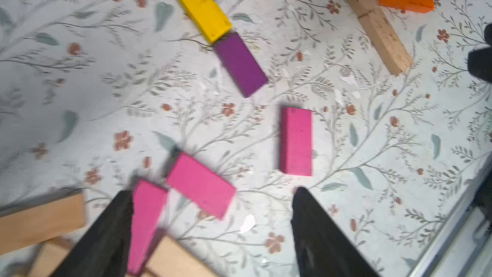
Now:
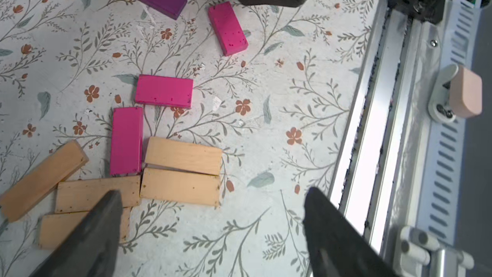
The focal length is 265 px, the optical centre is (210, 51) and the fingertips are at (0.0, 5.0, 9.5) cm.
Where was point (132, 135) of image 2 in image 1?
[146, 222]
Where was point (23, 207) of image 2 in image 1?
out of view
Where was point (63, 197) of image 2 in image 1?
[45, 262]
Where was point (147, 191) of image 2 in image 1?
out of view
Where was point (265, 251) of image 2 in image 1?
out of view
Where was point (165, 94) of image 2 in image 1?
[201, 193]
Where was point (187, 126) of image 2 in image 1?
[207, 235]
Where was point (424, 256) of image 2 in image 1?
out of view
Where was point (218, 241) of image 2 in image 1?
out of view
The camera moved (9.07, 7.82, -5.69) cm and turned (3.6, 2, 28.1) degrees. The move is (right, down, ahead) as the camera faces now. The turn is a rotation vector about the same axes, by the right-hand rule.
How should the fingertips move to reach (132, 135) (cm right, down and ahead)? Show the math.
Match in image 1: (146, 222)
Lens distortion: small
With the camera's turn undone = (146, 222) rotated by (-3.6, -2, -28.1) degrees = (230, 260)
Disparity in y = 260 - 135 = 125 px
Pixels from centre = 260 - 51 = 209 px
Depth = (focal length * move down - pixels from centre * move ahead) / disparity = (265 * 7.82 - 209 * (-5.69)) / 125 = (2072.3 - (-1189.21)) / 125 = 3261.51 / 125 = 26.1 cm
Right of the camera ≈ -7.8 cm
Down from the camera ≈ 7.8 cm
Offset = (right, down, depth) - fingertips = (-7.8, 7.8, 26.1) - (0.0, 5.0, 9.5) = (-7.8, 2.8, 16.6) cm
Between the fingers? no
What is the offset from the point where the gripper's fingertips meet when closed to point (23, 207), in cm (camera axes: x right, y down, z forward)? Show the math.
Match in image 1: out of view, so can't triangulate
Estimated depth ≈ 23.6 cm
Right of the camera ≈ -16.8 cm
Down from the camera ≈ 13.1 cm
Offset = (right, down, depth) - fingertips = (-16.8, 13.1, 23.6) - (0.0, 5.0, 9.5) = (-16.8, 8.1, 14.1) cm
Between the fingers? no
